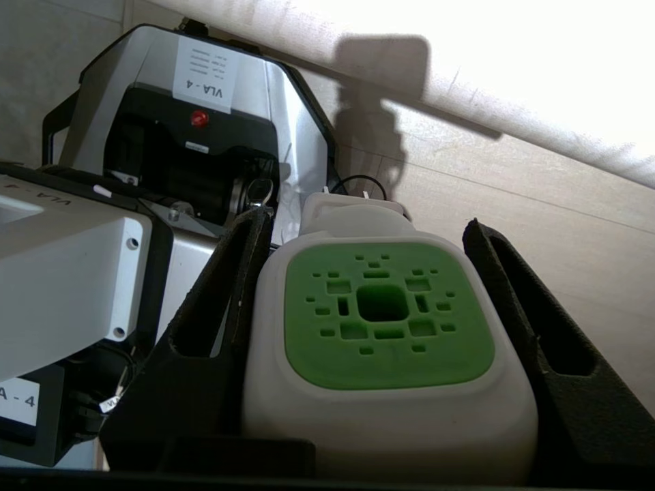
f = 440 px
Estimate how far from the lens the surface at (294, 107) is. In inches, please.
31.1 inches
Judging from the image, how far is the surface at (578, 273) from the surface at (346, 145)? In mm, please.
623 millimeters
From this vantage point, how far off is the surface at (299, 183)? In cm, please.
87.0 centimeters
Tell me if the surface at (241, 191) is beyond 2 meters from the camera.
nope
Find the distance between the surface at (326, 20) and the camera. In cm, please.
23.9 centimeters
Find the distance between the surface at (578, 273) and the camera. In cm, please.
103.0 centimeters
